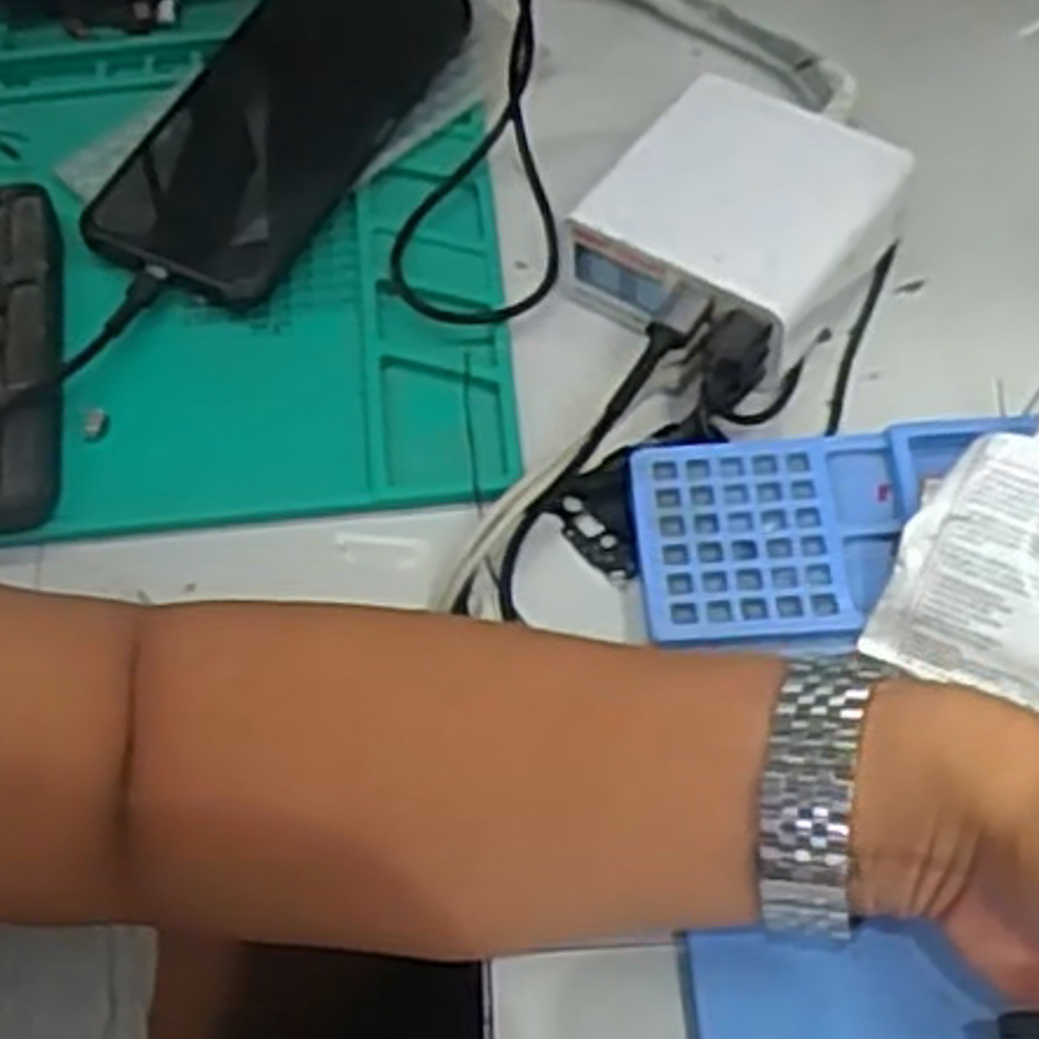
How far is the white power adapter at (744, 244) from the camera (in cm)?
50.4
